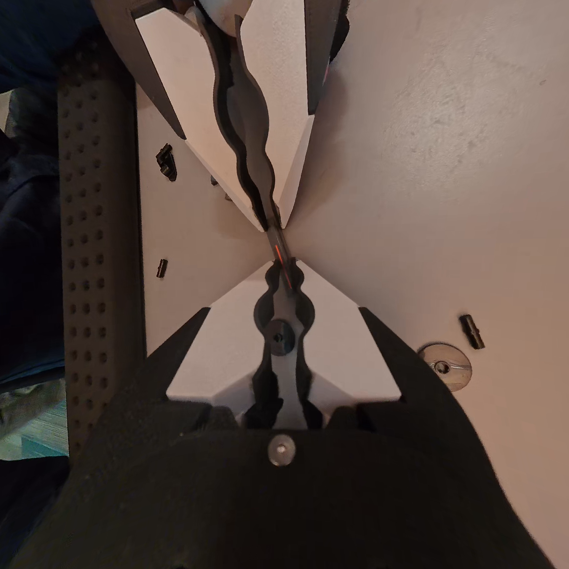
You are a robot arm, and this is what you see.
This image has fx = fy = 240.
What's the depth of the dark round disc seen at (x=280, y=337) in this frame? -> 15.7 cm from the camera.
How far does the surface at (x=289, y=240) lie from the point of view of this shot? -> Estimated at 15.9 cm.
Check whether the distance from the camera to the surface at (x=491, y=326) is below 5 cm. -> no
